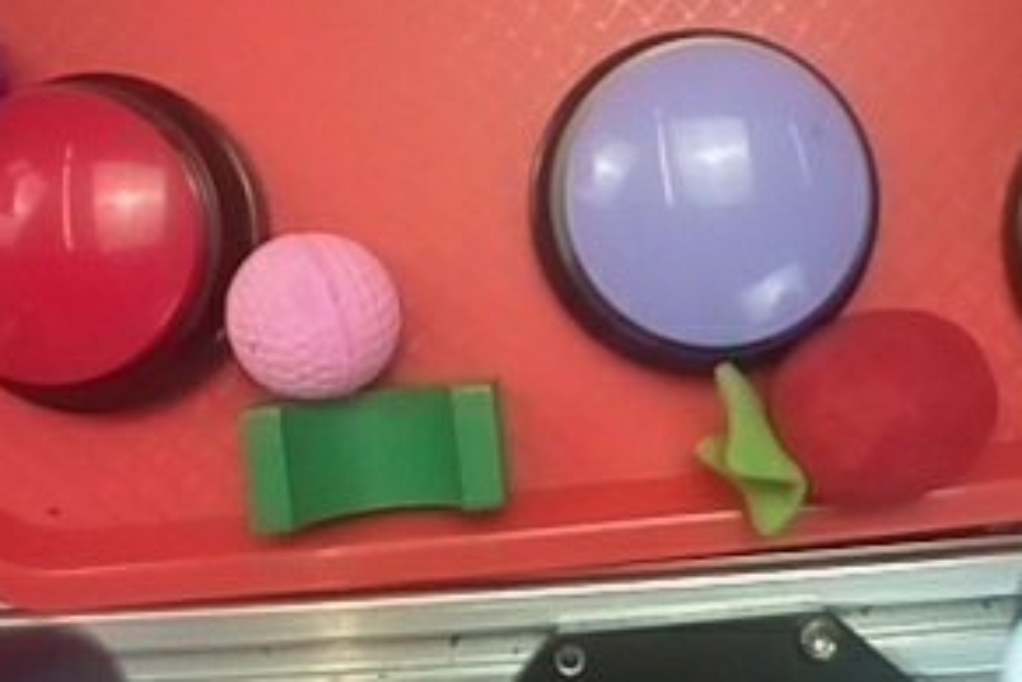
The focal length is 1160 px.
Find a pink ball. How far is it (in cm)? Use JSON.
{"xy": [316, 309], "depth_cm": 26.1}
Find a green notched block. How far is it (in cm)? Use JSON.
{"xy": [372, 456], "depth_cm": 27.4}
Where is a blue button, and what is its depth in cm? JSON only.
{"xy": [705, 190], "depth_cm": 26.1}
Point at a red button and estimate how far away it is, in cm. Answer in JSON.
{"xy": [64, 236], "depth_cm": 25.7}
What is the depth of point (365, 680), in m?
0.285
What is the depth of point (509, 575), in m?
0.284
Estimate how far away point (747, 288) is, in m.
0.262
